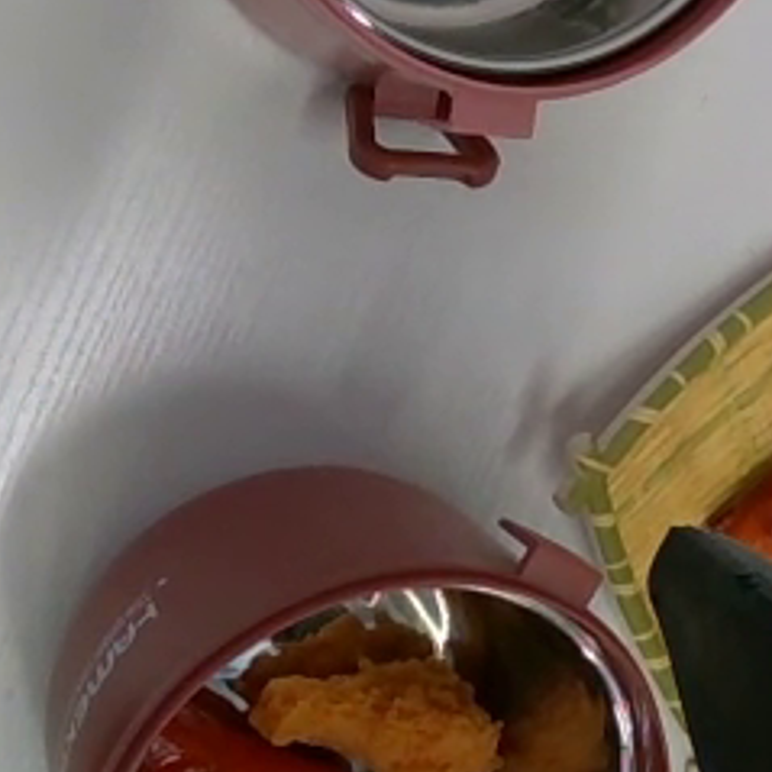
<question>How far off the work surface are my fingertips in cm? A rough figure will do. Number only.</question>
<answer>19</answer>
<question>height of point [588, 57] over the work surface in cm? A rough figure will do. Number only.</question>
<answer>6</answer>
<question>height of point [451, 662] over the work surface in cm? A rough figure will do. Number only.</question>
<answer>2</answer>
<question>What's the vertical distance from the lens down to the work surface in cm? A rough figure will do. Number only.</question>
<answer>32</answer>
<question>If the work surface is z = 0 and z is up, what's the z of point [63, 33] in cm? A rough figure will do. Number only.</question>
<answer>0</answer>
